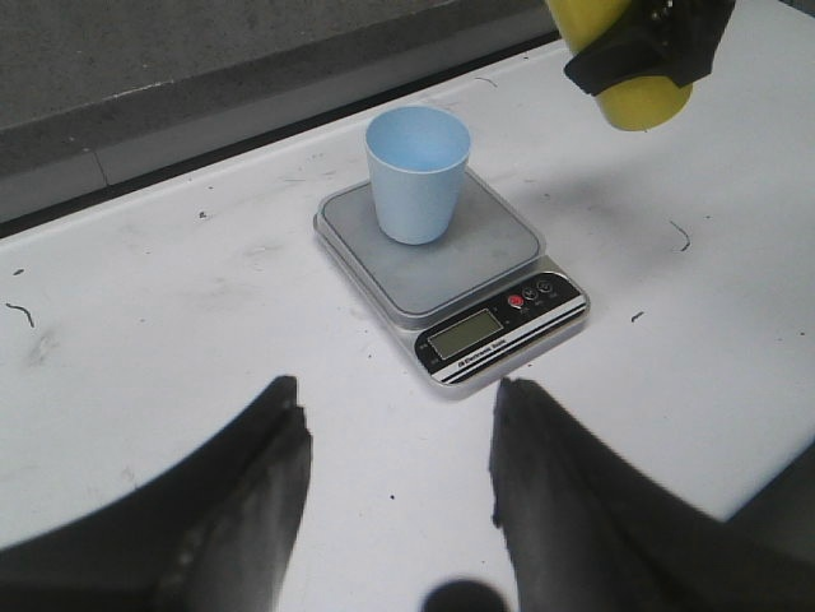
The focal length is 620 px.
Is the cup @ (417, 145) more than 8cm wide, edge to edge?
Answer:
no
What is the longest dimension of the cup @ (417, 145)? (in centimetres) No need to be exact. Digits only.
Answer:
10
